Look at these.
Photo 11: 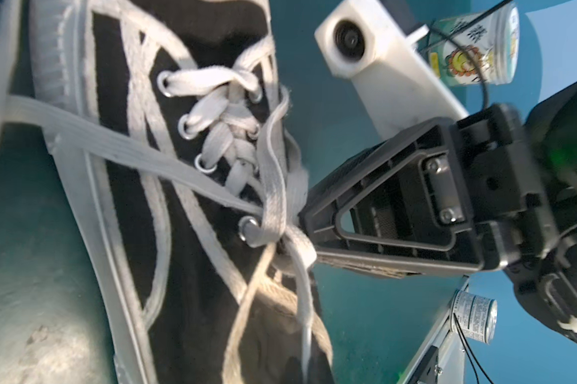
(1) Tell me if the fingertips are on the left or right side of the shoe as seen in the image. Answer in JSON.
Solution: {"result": "right"}
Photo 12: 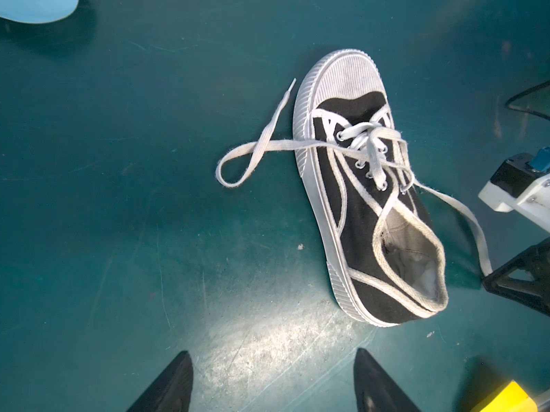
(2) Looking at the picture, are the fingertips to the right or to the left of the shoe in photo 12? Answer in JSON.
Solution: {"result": "left"}
